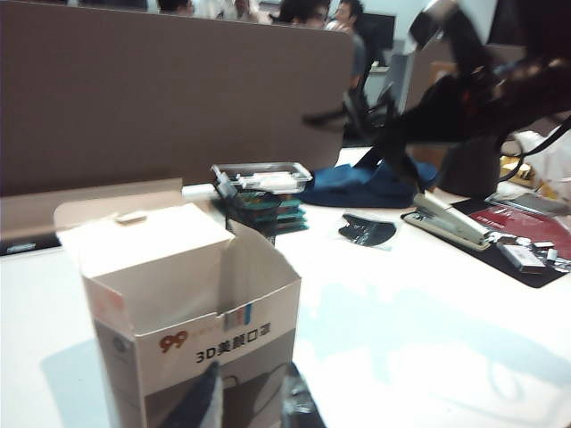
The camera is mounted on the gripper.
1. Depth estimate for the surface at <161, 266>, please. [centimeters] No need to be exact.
31
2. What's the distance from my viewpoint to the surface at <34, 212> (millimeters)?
660
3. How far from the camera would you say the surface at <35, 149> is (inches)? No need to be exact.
26
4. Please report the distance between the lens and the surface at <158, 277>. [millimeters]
314
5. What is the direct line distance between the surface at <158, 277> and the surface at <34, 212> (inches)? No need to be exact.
19
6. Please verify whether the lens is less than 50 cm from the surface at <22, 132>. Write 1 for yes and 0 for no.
0
